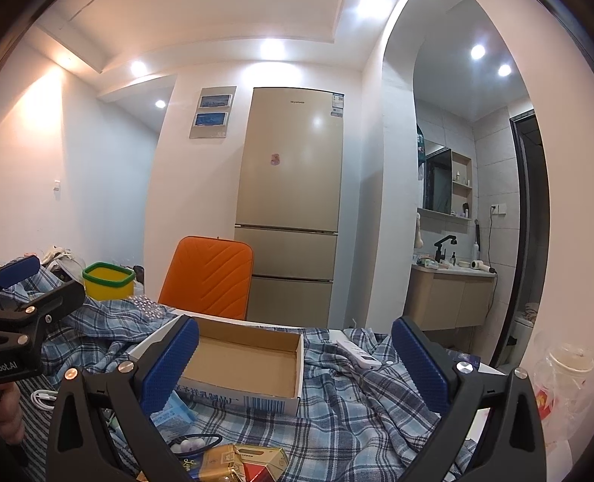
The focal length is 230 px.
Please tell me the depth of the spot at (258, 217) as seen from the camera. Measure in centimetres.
114.3
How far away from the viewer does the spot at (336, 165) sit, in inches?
45.1
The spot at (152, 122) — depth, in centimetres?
258.4
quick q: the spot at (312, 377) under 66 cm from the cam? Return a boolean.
true
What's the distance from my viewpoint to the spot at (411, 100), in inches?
47.1
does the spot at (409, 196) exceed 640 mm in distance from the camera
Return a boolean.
true
